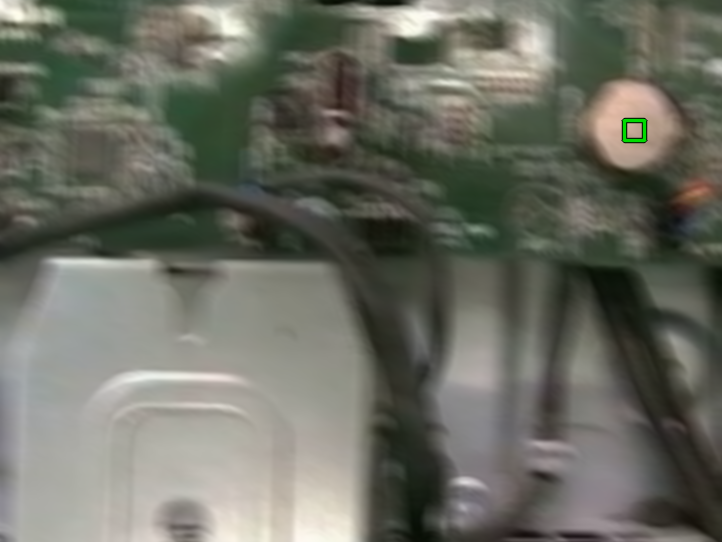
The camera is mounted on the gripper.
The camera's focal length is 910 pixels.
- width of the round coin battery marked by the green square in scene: 0.021m
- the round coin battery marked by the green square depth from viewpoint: 0.201m
